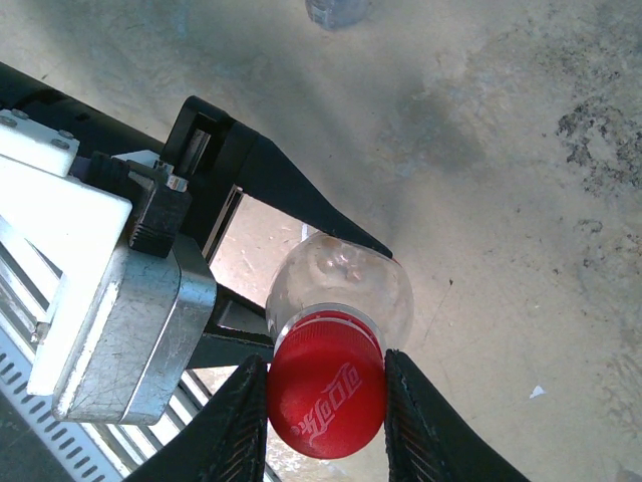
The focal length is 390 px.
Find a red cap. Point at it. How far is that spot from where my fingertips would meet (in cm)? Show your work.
Where the fingertips would meet: pixel (327, 372), depth ≈ 9.6 cm
Red cap: pixel (326, 377), depth ≈ 8.9 cm
Forward = object depth - fingertip depth = 8.9 - 9.6 = -0.7 cm
Right of the fingertips ≈ 0.0 cm
Down from the fingertips ≈ -0.1 cm
Straight-line distance = sqrt(forward^2 + right^2 + down^2) = sqrt((-0.7)^2 + 0.0^2 + (-0.1)^2) = 0.7 cm
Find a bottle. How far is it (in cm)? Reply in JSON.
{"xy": [333, 14], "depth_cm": 31.9}
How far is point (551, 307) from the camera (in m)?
0.336
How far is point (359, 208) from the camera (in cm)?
33.4
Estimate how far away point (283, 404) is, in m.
0.089
